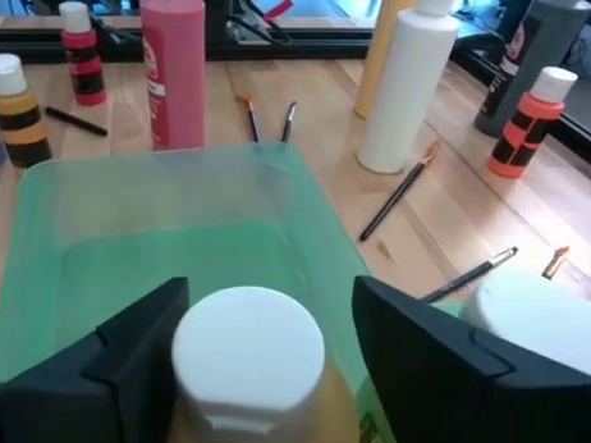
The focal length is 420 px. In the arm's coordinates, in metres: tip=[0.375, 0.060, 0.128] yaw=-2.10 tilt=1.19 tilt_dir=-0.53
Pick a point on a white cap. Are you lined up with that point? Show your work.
White cap: pixel (3, 69)
Spot straight below the gripper: below the image
Error right in the image ≈ -0.184 m
Error up in the image ≈ 0.232 m
Image right, in the arm's axes = (cos(yaw), sin(yaw)) = (cos(-2.10), sin(-2.10)) = (-0.505, -0.863)
Image up, in the arm's axes = (-sin(yaw), cos(yaw)) = (0.863, -0.505)
Move = error right × image right + error up × image up = -0.184 × (-0.505, -0.863) + 0.232 × (0.863, -0.505) = (0.293, 0.042) m
Target = tip + move = (0.375, 0.060) + (0.293, 0.042) = (0.668, 0.102) m
Length of the move = √(0.293² + 0.042²) = 0.296 m
Lined up (within 0.02 m)? 0.296 ≥ 0.02, so no
